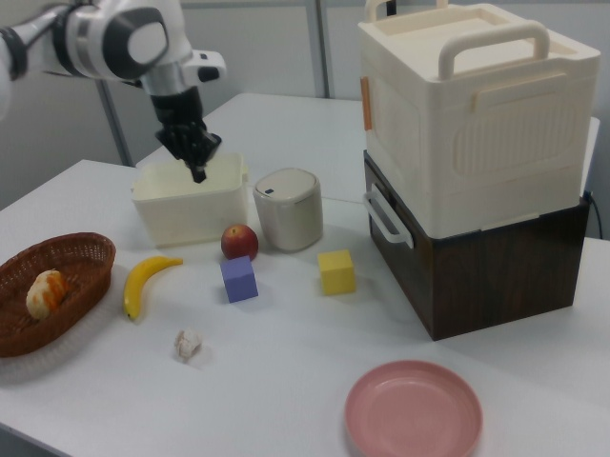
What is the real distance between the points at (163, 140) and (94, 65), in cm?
23.7
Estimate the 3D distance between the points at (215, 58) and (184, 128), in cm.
12.4
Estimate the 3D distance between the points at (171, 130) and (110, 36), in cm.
24.1
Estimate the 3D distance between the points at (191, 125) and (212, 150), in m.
0.053
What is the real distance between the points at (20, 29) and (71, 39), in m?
0.063
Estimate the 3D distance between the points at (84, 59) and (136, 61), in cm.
6.8
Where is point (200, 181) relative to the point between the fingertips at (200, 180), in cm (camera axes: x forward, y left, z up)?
-1.0, -0.2, -0.2
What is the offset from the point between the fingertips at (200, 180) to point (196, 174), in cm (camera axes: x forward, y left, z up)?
-2.2, 0.3, 0.8
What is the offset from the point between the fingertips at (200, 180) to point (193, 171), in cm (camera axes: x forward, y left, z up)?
-2.1, 0.9, 1.3
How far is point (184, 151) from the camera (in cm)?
97.1
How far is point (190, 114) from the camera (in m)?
0.906
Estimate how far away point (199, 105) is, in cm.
91.8
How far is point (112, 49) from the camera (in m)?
0.738
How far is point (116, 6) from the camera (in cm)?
74.8
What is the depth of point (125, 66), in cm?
75.6
